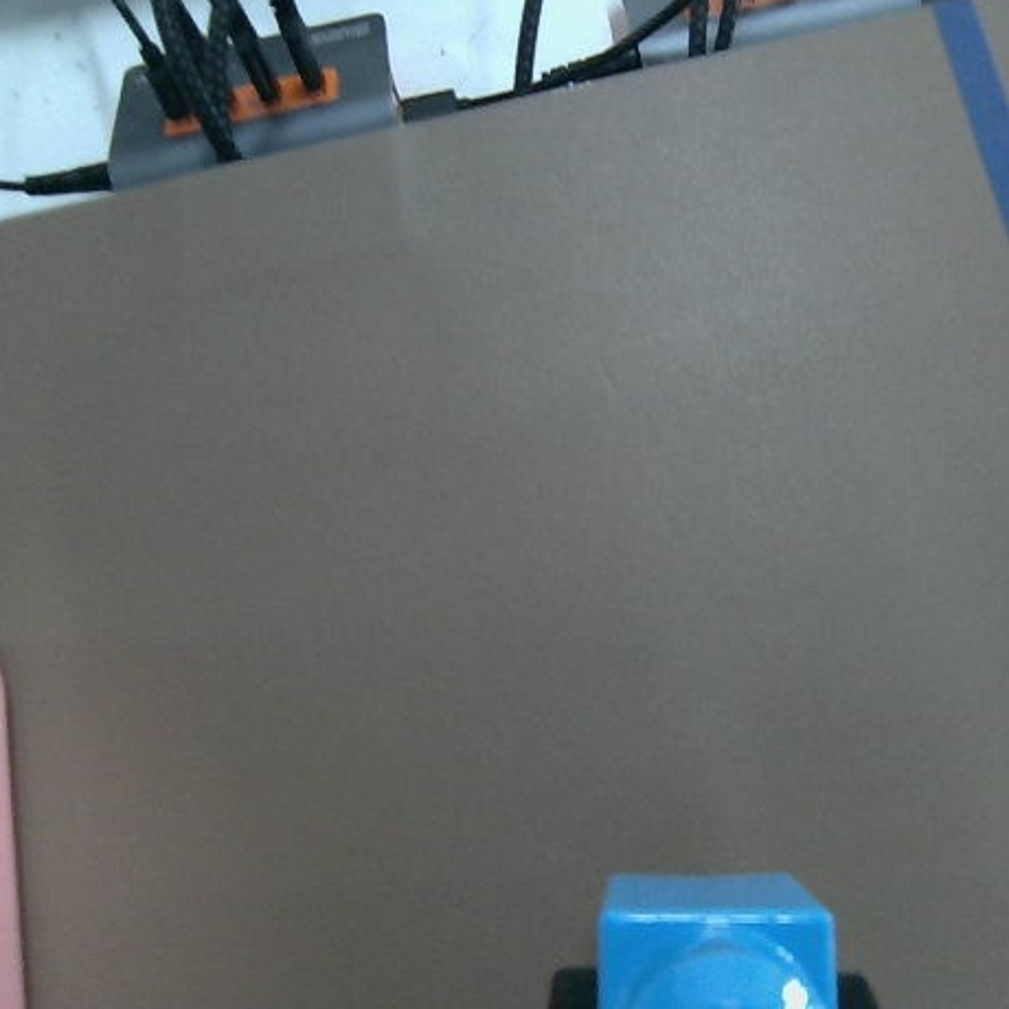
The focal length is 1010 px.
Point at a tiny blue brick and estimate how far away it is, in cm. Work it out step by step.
Position in the image: (744, 942)
Edge pixels: (599, 941), (834, 941)
Size in pixels = 834 - 599 = 235 px
True size ≈ 3.0 cm
Distance = focal length · true size / size in pixels = 1010 · 3.0 / 235 = 12.9 cm
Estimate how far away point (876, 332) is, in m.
0.23
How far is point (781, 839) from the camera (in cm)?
19.9
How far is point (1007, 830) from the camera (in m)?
0.20
